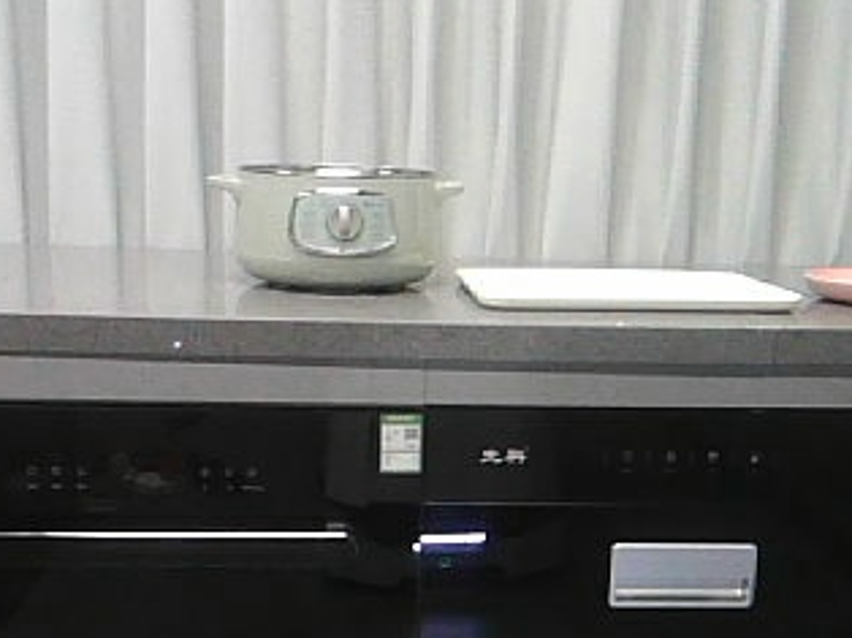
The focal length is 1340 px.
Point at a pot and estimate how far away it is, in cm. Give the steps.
Position in the image: (318, 226)
Edge pixels: (236, 225), (442, 231)
Span in the image = sqrt((442 - 236)^2 + (231 - 225)^2) = 206 px
Real span: about 24.5 cm
Depth = focal length * real span / span in the image = 1340 * 24.5 / 206 = 159.4 cm
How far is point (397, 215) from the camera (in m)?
1.552
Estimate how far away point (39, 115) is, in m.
1.932
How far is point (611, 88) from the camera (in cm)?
196.4
